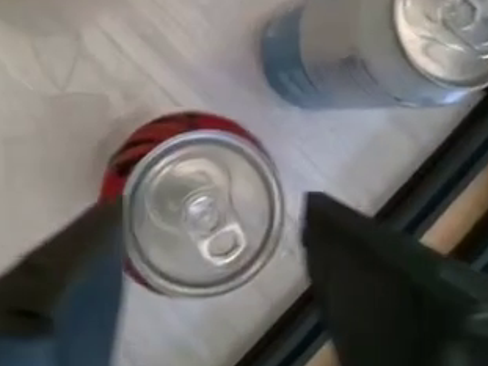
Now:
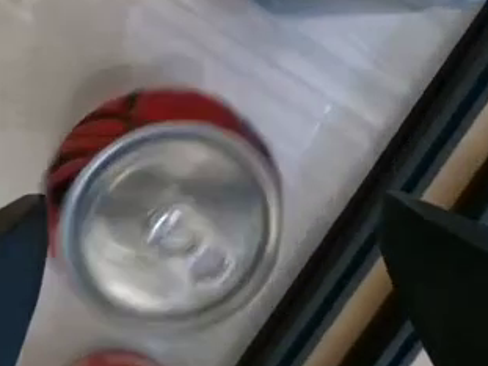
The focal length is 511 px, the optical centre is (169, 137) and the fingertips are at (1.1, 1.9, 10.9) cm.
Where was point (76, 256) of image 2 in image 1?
[130, 219]
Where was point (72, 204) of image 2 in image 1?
[135, 178]
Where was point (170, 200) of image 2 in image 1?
[205, 188]
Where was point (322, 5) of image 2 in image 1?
[328, 97]
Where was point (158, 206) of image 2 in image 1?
[195, 191]
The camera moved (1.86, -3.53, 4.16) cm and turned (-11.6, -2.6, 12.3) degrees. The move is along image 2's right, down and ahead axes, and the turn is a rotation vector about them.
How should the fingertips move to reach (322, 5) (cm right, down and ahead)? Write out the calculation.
Match in image 1: (328, 97)
Lens distortion: small
Without the rotation = (328, 97) rotated by (11.6, 2.6, -12.3) degrees = (337, -49)
Disparity in y = -49 - 5 = -54 px
Pixels from centre = -49 - 137 = -186 px
Depth = (focal length · move down - pixels from centre · move ahead) / disparity = (511 · (-3.53) - (-186) · 4.16) / (-54) = (-1803.83 - (-773.76)) / (-54) = -1030.07 / (-54) = 19.1 cm
Right of the camera = (x - centre x) · depth / focal length = (322 - 169) · 19.1 / 511 = 5.7 cm
Down from the camera = (y - centre y) · depth / focal length = (5 - 137) · 19.1 / 511 = -4.9 cm
Offset = (right, down, depth) - fingertips = (5.7, -4.9, 19.1) - (1.1, 1.9, 10.9) = (4.6, -6.8, 8.2) cm
Would the fingertips close on that exact spot? no
